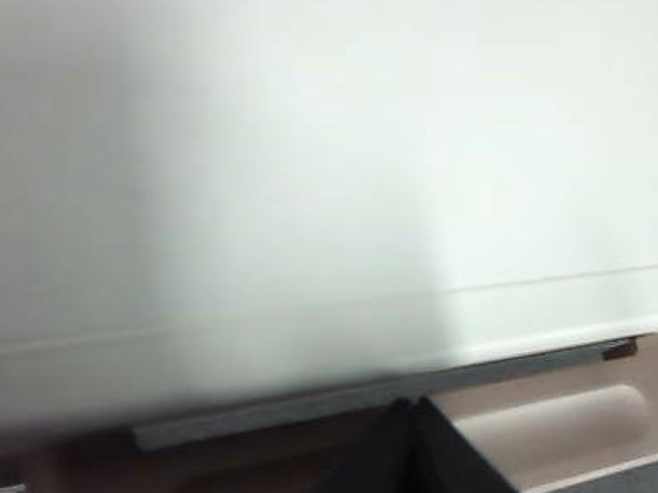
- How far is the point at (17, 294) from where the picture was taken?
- 0.114 m
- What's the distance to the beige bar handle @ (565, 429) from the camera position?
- 0.148 m
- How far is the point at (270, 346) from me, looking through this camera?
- 0.122 m
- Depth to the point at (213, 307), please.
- 0.121 m
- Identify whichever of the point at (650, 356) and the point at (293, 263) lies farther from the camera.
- the point at (650, 356)
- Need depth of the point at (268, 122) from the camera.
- 0.135 m
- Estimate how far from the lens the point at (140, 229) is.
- 0.122 m
